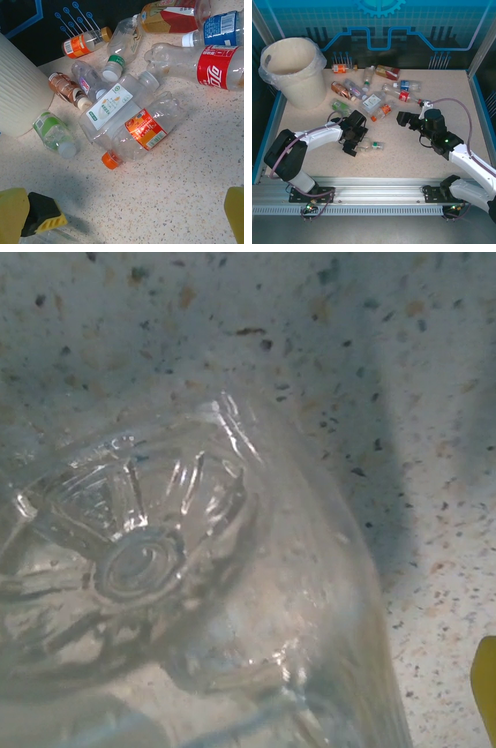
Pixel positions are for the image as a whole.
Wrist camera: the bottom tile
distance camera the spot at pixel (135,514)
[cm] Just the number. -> 9.7
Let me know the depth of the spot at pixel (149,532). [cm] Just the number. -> 10.0
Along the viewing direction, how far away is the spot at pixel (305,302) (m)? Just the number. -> 0.079
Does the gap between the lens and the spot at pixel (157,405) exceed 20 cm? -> Nope.
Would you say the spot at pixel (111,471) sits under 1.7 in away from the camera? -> Nope.
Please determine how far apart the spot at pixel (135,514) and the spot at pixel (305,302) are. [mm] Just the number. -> 55
